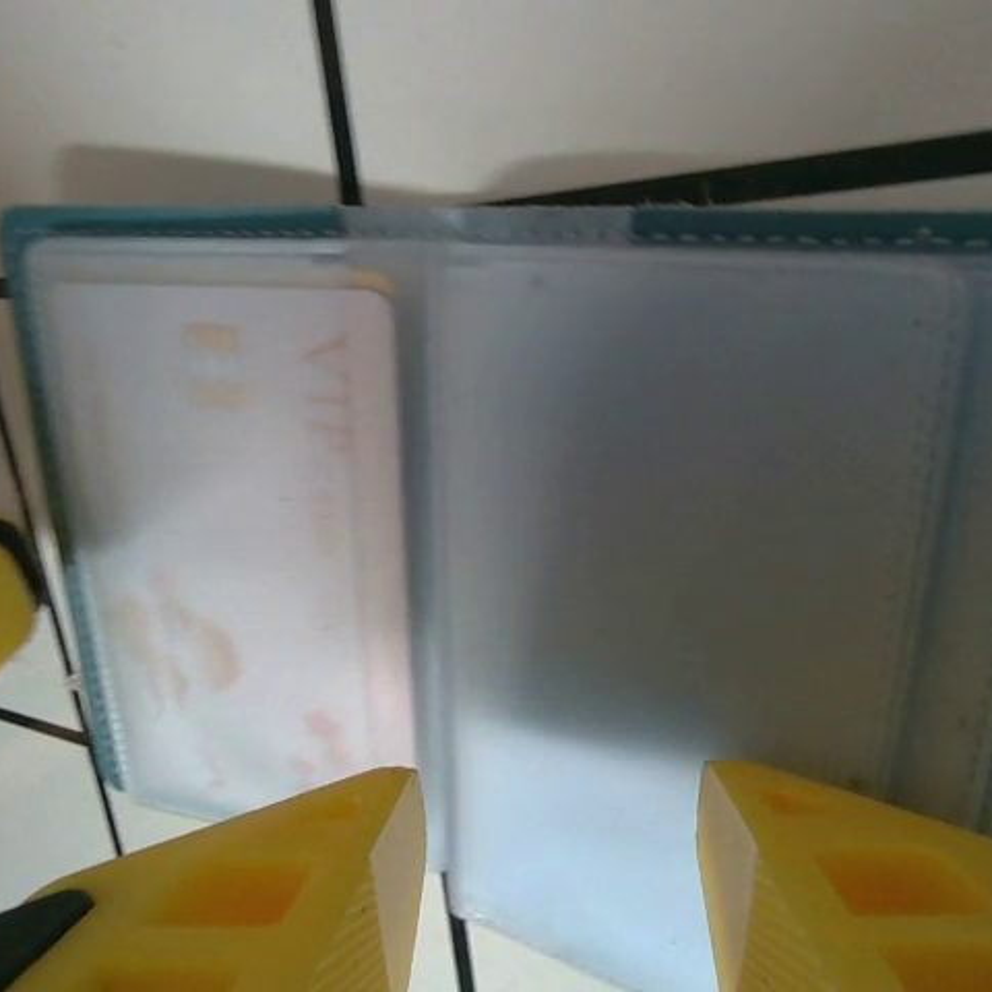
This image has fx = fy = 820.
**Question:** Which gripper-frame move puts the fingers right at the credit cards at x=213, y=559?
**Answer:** left 5.3 cm, then up 0.9 cm, then forward 4.0 cm

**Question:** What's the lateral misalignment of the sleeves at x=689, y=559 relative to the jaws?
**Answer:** right 1.4 cm

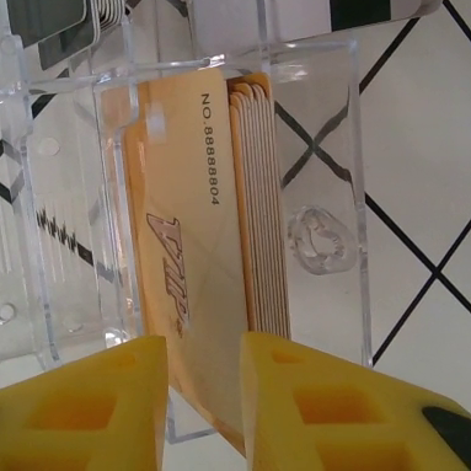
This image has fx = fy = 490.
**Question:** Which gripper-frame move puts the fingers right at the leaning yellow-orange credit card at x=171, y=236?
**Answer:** left 0.8 cm, then up 0.3 cm, then forward 3.8 cm

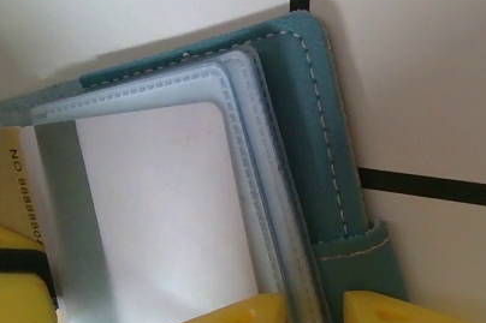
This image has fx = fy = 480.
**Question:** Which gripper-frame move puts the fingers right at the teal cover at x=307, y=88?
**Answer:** left 0.2 cm, then up 4.3 cm, then forward 1.1 cm

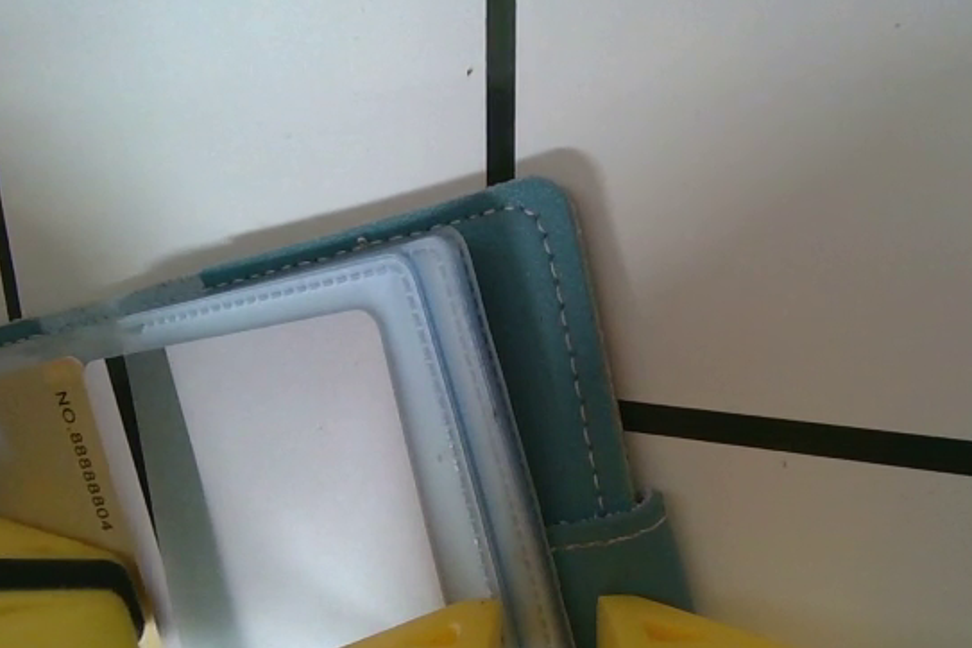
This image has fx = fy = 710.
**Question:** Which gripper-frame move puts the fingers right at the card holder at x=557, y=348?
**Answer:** right 0.0 cm, then up 3.7 cm, then forward 0.9 cm

